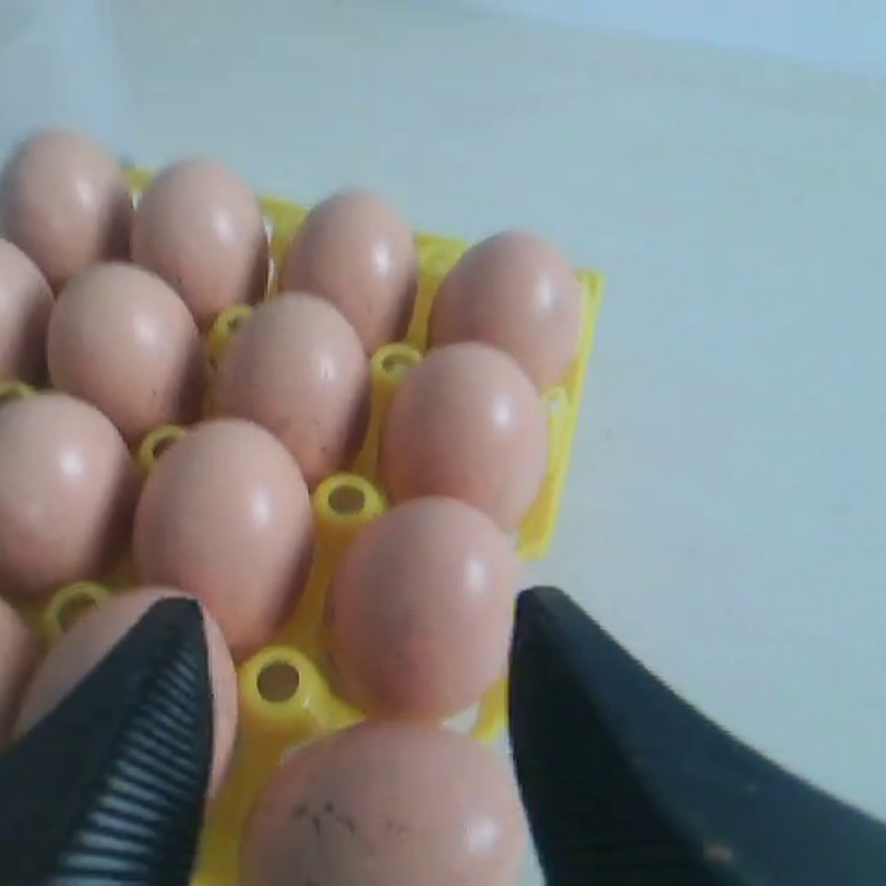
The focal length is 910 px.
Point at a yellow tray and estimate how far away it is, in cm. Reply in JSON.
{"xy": [279, 682], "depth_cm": 19.7}
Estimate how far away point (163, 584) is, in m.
0.195
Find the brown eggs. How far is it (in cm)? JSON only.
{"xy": [229, 517], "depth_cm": 19.3}
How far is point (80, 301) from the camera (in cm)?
23.4
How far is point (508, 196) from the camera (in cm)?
38.3
